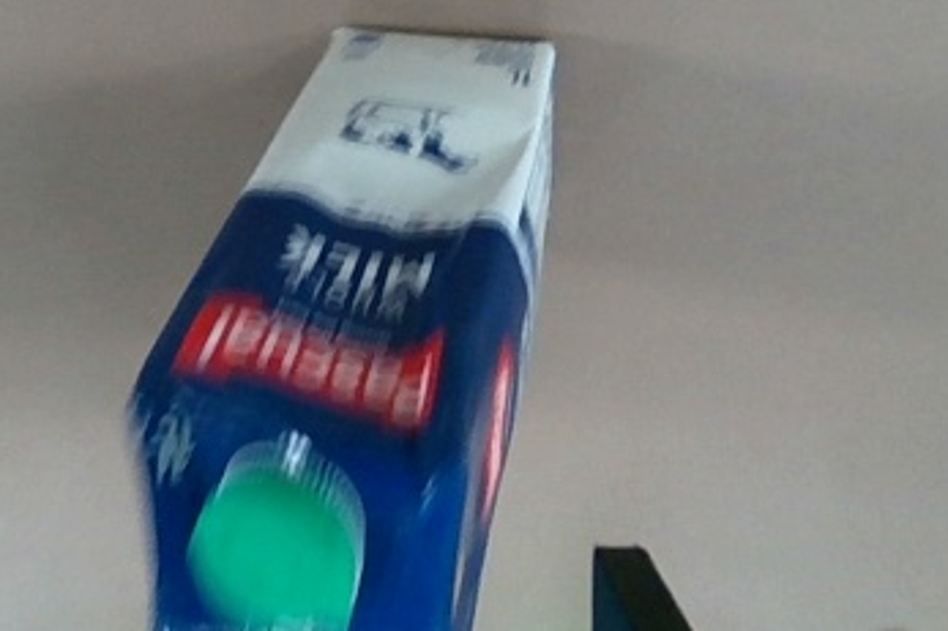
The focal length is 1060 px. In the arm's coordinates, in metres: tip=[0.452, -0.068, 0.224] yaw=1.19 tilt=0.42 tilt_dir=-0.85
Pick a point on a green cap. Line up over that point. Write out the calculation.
Green cap: pixel (274, 553)
Going straight down, the gripper lands at: (348, 353)
Gap right in the picture ≈ -0.008 m
Gap up in the picture ≈ -0.021 m
Picture right, in the arm's axes = (cos(yaw), sin(yaw)) = (cos(1.19), sin(1.19)) = (0.372, 0.928)
Picture up, in the arm's axes = (-sin(yaw), cos(yaw)) = (-0.928, 0.372)
Move = gap right * picture right + gap up * picture up = -0.008 * (0.372, 0.928) + (-0.021) * (-0.928, 0.372) = (0.017, -0.015) m
Goal = tip + move = (0.452, -0.068) + (0.017, -0.015) = (0.469, -0.083) m
Distance to move = sqrt(0.017^2 + (-0.015)^2) = 0.023 m
Lined up already (within 0.02 m)? 0.023 >= 0.02, so no
